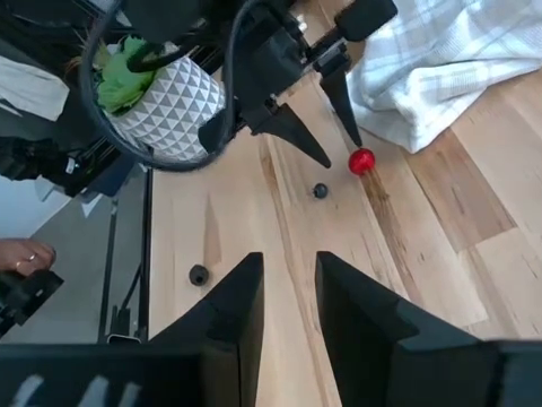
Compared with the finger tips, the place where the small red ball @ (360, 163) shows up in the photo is higher.
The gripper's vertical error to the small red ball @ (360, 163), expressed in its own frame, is 2.9 cm down.
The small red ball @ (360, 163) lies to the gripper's right.
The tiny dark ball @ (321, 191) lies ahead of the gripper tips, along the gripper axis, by 25.5 cm.
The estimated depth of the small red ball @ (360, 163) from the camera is 34.1 cm.
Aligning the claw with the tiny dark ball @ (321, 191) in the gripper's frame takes 5.1 cm right and 6.3 cm down.
